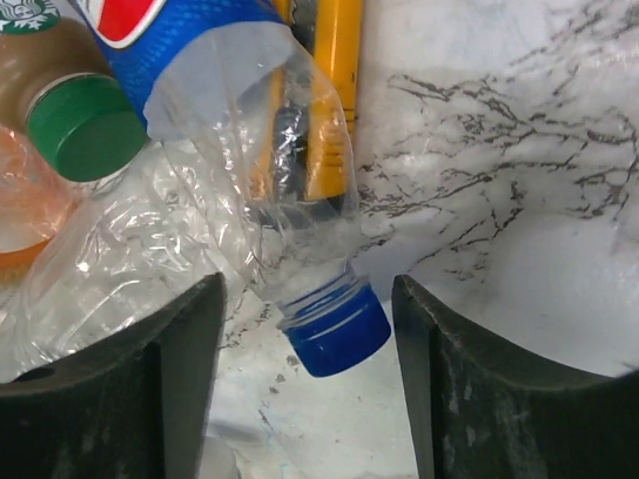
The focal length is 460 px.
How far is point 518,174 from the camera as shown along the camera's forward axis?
0.136m

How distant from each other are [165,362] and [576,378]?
0.247 ft

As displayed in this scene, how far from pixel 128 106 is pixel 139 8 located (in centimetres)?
6.1

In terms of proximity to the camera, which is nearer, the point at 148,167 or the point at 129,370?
the point at 129,370

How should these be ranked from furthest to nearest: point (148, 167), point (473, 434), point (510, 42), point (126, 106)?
1. point (148, 167)
2. point (126, 106)
3. point (510, 42)
4. point (473, 434)

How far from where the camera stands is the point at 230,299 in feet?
0.655

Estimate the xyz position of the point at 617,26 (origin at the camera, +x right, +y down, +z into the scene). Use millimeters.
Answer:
(78, -56, 117)

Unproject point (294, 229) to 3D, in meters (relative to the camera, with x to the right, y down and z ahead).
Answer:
(-0.008, -0.003, 0.154)

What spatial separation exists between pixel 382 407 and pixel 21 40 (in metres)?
0.187

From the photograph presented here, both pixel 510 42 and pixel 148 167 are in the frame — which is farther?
pixel 148 167

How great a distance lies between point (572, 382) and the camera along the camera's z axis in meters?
0.065

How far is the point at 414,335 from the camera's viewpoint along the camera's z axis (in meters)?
0.111

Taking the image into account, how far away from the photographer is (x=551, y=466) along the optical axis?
0.167ft

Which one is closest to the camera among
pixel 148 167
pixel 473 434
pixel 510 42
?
pixel 473 434

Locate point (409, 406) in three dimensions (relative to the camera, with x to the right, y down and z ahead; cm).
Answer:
(2.3, 4.3, 12.0)

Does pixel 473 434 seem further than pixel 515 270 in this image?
No

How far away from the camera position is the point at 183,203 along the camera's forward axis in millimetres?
199

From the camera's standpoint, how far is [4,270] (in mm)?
201

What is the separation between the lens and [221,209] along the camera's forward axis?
0.614 feet

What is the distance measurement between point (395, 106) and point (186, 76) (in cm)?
6.6

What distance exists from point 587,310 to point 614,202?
0.033 metres

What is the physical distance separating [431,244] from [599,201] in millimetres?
51

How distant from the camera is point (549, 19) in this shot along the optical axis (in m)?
0.124
